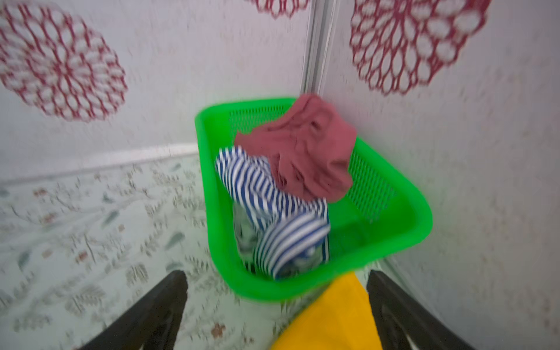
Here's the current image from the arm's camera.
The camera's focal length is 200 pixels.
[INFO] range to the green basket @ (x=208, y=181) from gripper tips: 0.179 m
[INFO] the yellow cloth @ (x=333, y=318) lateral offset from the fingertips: 0.063 m to the right
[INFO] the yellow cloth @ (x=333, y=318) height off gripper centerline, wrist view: 0.149 m down
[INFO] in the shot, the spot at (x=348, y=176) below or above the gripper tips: above
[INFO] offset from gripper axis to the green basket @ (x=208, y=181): 0.089 m to the left, 0.033 m down
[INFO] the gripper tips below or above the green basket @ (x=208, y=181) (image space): below
